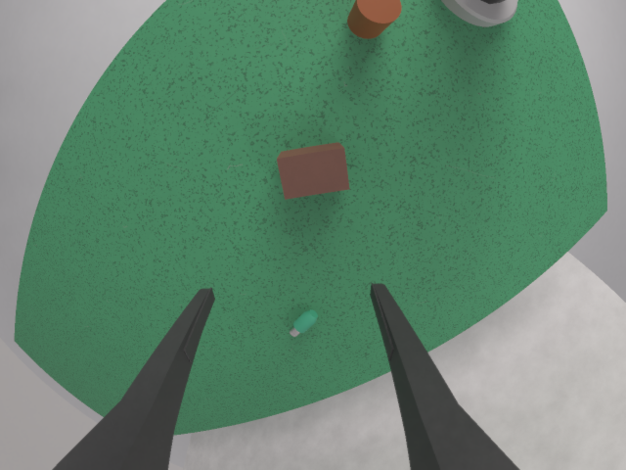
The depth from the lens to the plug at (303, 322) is 28.1 cm.
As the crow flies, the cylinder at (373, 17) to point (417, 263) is 23.1 cm.
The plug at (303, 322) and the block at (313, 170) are 16.9 cm apart.
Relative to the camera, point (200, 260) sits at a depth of 26.2 cm.
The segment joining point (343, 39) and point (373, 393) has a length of 65.5 cm.
